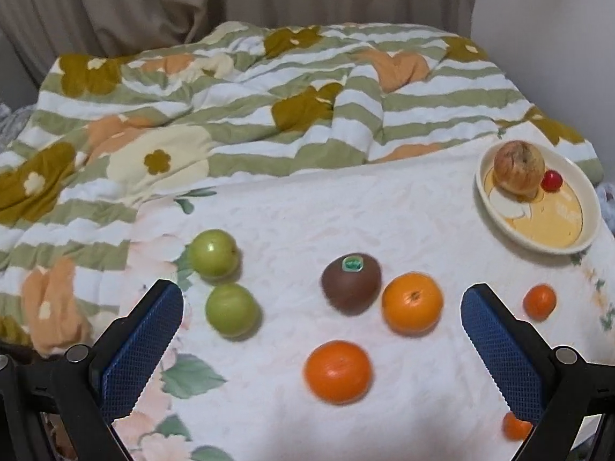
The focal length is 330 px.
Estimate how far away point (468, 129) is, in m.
0.711
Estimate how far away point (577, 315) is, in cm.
28.2
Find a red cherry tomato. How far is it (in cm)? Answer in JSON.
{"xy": [550, 184], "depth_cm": 38.8}
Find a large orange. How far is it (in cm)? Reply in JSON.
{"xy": [410, 297], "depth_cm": 27.8}
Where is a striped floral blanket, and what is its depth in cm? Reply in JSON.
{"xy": [59, 237], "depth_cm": 59.3}
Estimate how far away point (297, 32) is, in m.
1.204
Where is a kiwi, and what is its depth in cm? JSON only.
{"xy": [351, 281], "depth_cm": 29.9}
